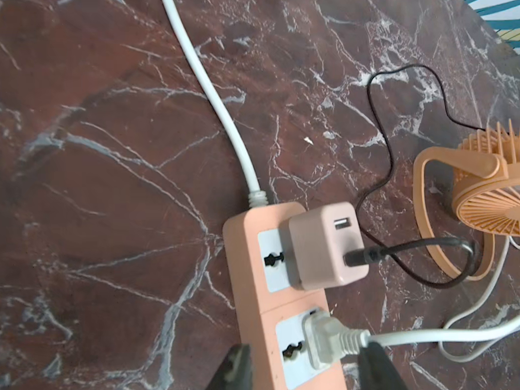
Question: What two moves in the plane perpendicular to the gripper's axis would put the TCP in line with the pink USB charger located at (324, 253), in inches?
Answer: 0.4 in to the right, then 1.3 in down

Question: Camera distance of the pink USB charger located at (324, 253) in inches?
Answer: 7.1 in

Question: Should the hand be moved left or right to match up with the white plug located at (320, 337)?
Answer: Right

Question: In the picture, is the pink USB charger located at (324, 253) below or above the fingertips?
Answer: Above

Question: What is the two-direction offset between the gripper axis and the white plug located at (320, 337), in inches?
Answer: 0.4 in to the right, then 3.3 in down

